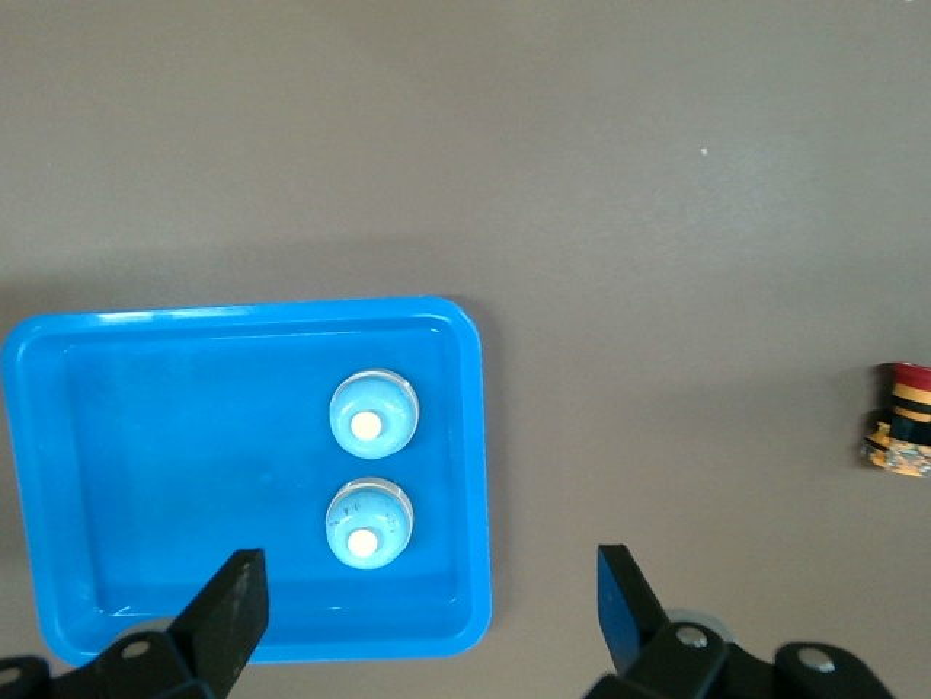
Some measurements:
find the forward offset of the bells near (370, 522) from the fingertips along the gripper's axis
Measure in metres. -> 0.218 metres in the pointing direction.
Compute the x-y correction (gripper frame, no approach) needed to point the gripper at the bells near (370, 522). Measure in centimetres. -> You'd move 5.6 centimetres left and 8.4 centimetres down.
